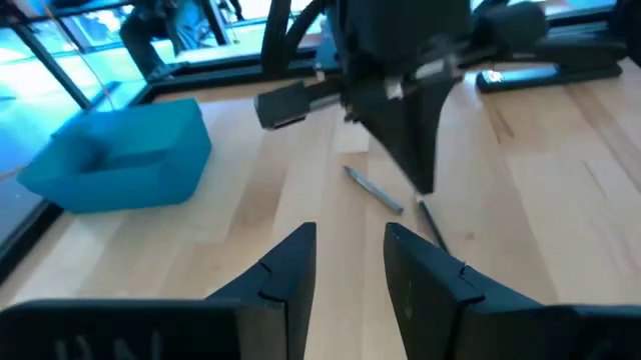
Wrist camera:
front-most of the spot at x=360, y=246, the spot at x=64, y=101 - The spot at x=360, y=246.
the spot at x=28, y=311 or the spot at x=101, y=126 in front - The spot at x=28, y=311.
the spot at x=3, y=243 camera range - 359 mm.
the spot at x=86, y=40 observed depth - 2995 mm.
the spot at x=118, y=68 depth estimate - 2885 mm.
